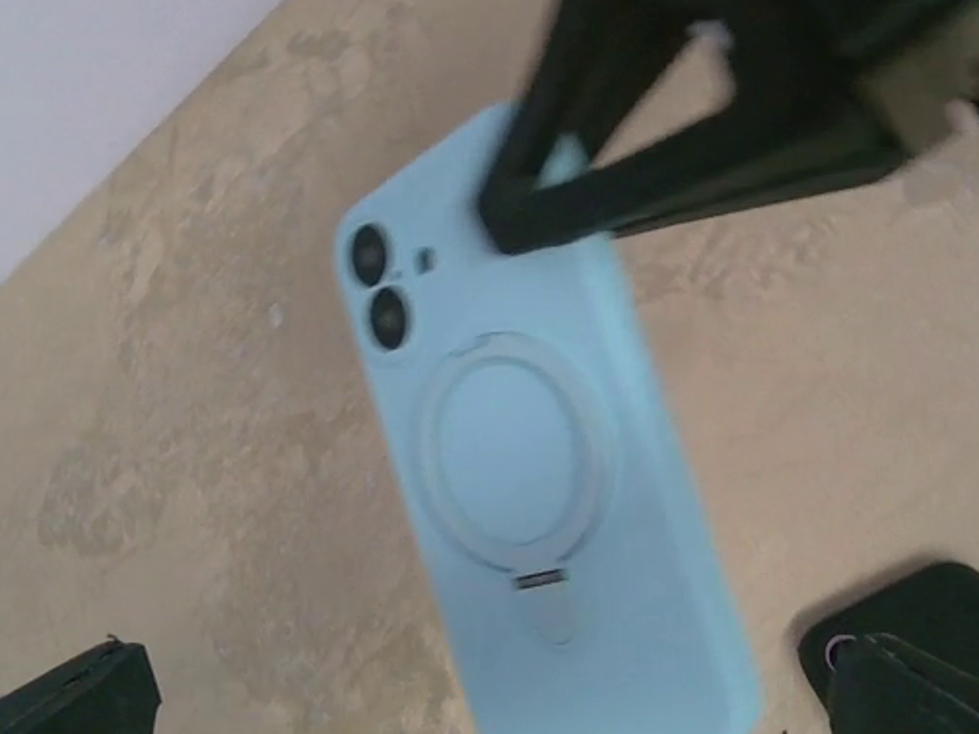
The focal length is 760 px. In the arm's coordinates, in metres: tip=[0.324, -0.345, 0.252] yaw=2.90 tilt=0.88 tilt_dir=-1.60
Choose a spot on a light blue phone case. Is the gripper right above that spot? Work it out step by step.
Light blue phone case: pixel (593, 628)
Spot straight below the gripper: (588, 705)
Offset right in the picture: about 0.003 m
Offset up in the picture: about 0.016 m
Picture right, in the arm's axes = (cos(yaw), sin(yaw)) = (cos(2.90), sin(2.90)) = (-0.971, 0.239)
Picture up, in the arm's axes = (-sin(yaw), cos(yaw)) = (-0.239, -0.971)
Move = offset right * picture right + offset up * picture up = 0.003 * (-0.971, 0.239) + 0.016 * (-0.239, -0.971) = (-0.007, -0.015) m
New position = tip + move = (0.324, -0.345) + (-0.007, -0.015) = (0.317, -0.360) m
Distance to move = sqrt((-0.007)^2 + (-0.015)^2) = 0.017 m
Lined up (within 0.02 m)? 0.017 < 0.02, so yes
